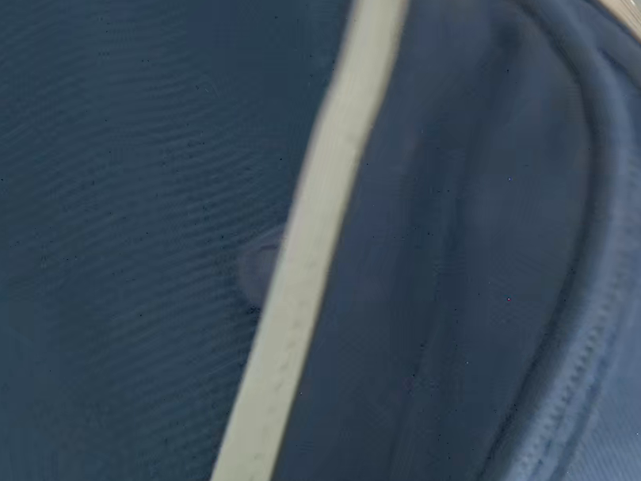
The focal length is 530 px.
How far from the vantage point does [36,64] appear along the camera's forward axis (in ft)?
0.368

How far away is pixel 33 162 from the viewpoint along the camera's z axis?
0.109 m

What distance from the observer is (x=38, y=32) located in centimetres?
11.4

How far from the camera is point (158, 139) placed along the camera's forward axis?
10.6cm

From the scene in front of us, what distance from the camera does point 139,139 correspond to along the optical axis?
0.350 ft

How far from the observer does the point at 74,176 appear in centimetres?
10.7
